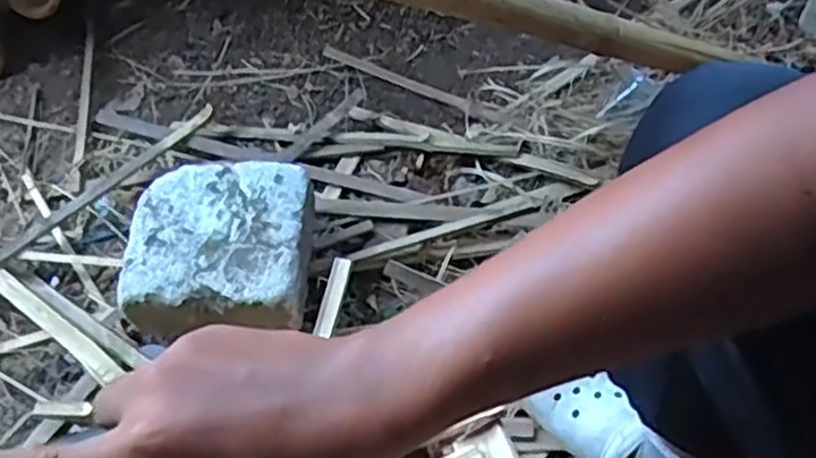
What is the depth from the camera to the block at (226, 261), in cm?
91.1
